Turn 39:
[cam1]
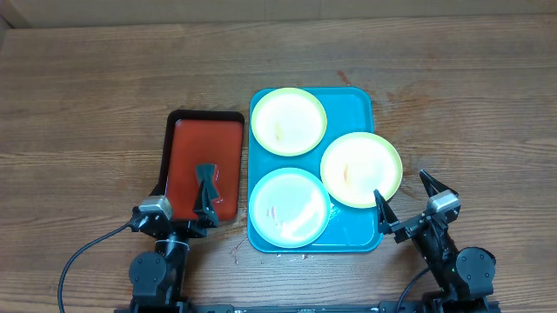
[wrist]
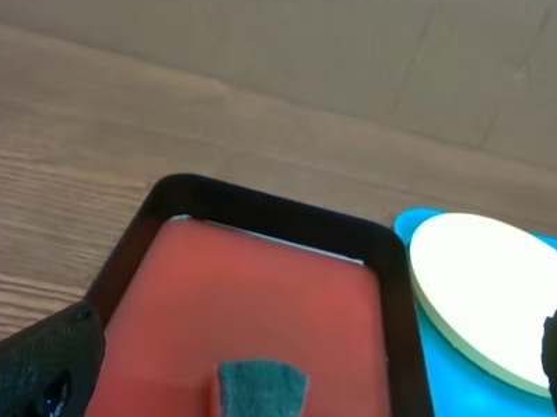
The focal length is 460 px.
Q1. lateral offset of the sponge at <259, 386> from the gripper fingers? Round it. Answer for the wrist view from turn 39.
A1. It comes to 3 centimeters left.

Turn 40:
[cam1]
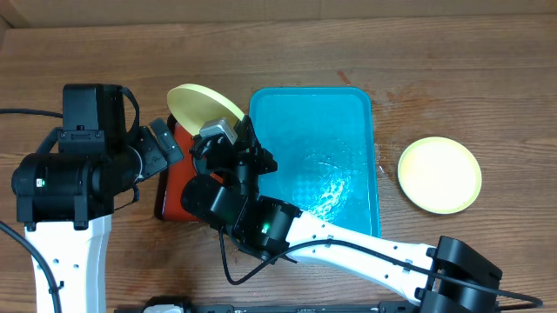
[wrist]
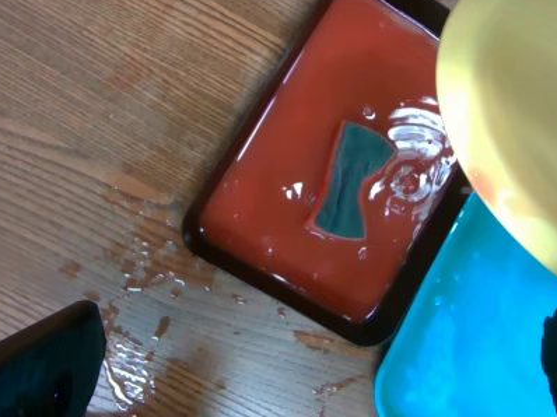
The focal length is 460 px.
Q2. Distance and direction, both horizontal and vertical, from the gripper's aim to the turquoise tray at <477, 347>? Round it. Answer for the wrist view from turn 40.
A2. Move the gripper 14 centimeters right and 25 centimeters down.

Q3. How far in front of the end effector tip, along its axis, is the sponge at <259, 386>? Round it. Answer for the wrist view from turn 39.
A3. Approximately 8 centimeters.

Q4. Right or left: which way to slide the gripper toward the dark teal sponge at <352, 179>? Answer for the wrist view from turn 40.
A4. Easy: right.

